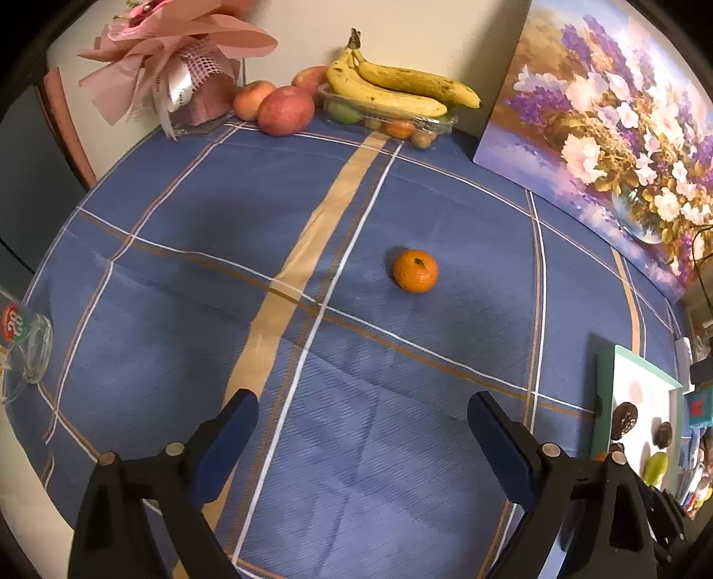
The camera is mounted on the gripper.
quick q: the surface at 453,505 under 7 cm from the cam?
No.
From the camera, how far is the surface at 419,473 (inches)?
Around 6.6 in.
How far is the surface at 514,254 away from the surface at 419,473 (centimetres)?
Around 23.4 cm.
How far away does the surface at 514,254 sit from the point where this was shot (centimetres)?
Around 25.6 cm.
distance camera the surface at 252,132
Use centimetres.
Around 29.8 cm.
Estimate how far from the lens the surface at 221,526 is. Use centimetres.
Around 13.1 cm.
